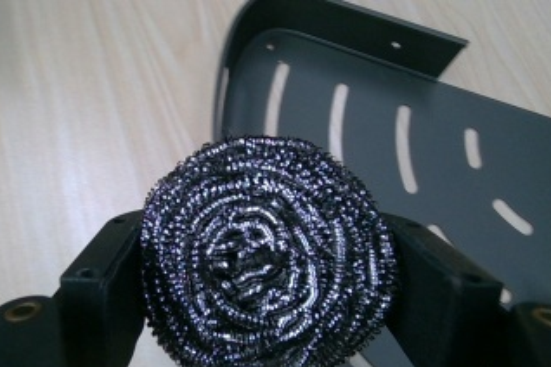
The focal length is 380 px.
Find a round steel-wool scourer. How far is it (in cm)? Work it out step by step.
Location: (271, 267)
Endpoints: (155, 333), (367, 192)
Apparent size = sqrt((367 - 155)^2 + (333 - 192)^2) = 255 px
Actual size: about 5.1 cm
Distance from the camera = focal length * actual size / apparent size = 380 * 5.1 / 255 = 7.6 cm
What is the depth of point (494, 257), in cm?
21.0
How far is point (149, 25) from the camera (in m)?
0.27
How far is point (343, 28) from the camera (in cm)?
22.8
